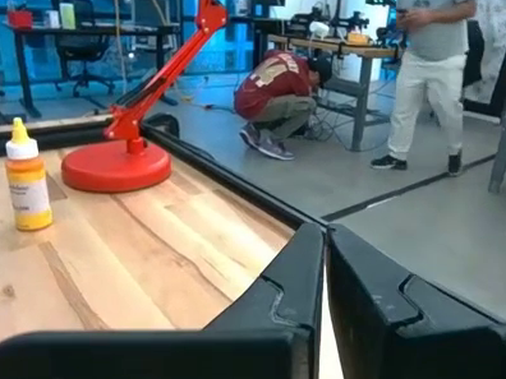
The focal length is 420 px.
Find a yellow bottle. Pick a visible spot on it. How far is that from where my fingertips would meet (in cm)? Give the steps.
Where the fingertips would meet: at (332, 249), depth ~ 10.9 cm
Yellow bottle: at (26, 163), depth ~ 42.4 cm
Forward = object depth - fingertip depth = 42.4 - 10.9 = 31.5 cm
Right of the fingertips ~ -28.3 cm
Down from the fingertips ~ -3.4 cm
Straight-line distance = sqrt(forward**2 + right**2 + down**2) = sqrt(31.5**2 + (-28.3)**2 + (-3.4)**2) = 42.5 cm
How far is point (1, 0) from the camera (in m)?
3.40
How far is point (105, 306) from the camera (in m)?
0.35
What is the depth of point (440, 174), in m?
2.79
